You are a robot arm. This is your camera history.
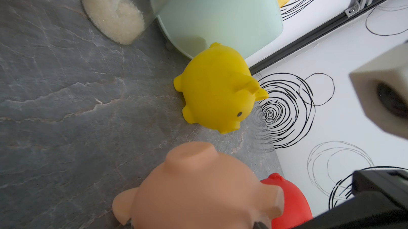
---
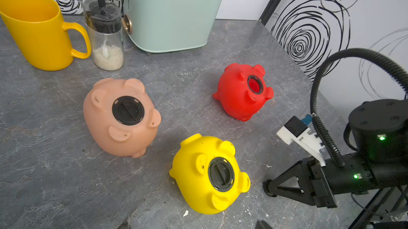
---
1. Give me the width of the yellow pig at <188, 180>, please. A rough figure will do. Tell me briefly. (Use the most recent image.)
I'd put it at 4 inches.
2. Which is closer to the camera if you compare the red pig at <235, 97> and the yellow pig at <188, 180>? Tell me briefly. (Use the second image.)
The yellow pig is closest.
